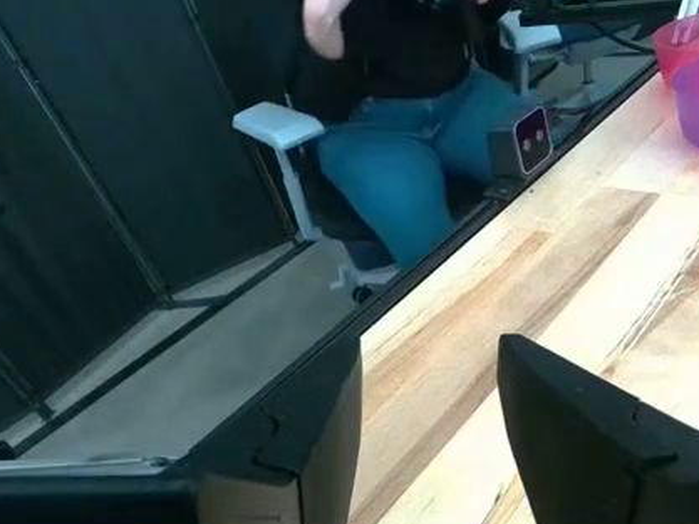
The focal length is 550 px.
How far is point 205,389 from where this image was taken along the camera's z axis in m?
1.624

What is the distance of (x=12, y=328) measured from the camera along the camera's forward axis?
70.21 inches

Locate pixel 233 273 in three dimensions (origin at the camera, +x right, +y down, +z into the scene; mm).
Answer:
(-440, 45, 2130)

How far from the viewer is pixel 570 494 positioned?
0.073m

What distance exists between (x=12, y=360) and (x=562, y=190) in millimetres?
1912

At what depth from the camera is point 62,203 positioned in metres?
1.715

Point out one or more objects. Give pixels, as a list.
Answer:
- seated person [393, 61]

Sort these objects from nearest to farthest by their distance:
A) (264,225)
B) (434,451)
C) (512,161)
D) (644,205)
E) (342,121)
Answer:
(434,451) → (644,205) → (512,161) → (342,121) → (264,225)

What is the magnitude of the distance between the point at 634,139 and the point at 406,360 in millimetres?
289

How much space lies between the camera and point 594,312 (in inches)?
11.62

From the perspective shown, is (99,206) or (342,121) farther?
(99,206)

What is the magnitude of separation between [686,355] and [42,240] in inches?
72.63

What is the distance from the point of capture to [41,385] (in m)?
1.889

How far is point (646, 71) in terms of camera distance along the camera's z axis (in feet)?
1.784

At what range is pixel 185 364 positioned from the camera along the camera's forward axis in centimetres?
176.0

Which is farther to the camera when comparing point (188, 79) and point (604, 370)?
point (188, 79)

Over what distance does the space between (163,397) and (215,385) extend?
0.174 metres

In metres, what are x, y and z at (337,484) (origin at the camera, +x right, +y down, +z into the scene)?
(-0.002, 0.032, 0.079)
